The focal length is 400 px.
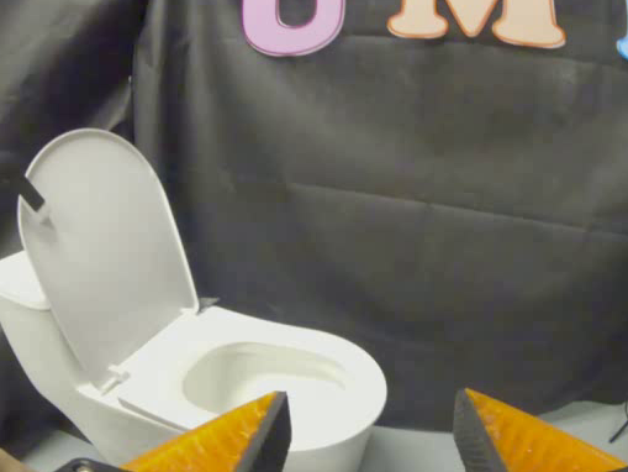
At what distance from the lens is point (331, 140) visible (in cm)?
65.6

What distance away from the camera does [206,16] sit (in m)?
0.650

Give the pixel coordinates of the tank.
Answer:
(11,281)

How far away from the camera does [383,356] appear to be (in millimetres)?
785

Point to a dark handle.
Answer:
(20,182)

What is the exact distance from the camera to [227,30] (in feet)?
2.139

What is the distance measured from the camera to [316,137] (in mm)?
663

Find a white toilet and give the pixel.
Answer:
[280, 378]
